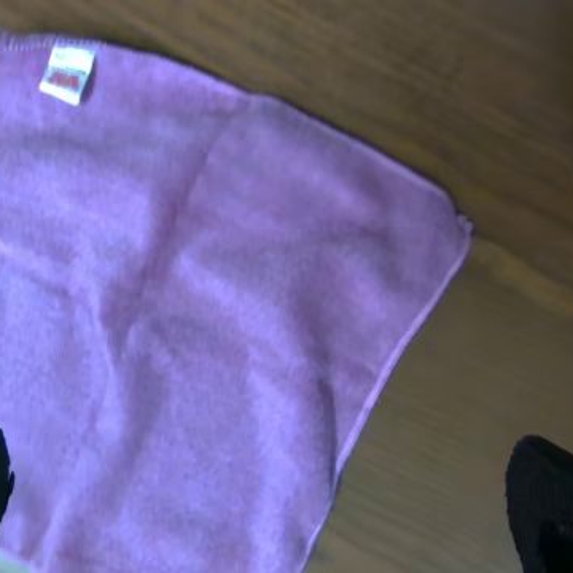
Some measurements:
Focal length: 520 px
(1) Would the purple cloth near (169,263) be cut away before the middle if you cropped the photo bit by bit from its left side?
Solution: Yes.
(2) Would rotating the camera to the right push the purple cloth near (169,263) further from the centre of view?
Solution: Yes.
